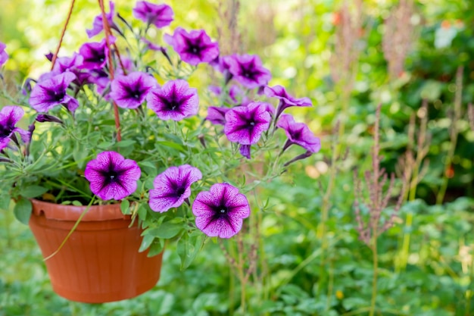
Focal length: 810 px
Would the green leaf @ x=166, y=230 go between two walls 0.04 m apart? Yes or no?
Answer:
Yes
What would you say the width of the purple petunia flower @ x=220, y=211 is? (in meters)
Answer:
0.061 m
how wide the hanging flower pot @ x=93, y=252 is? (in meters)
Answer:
0.179 m
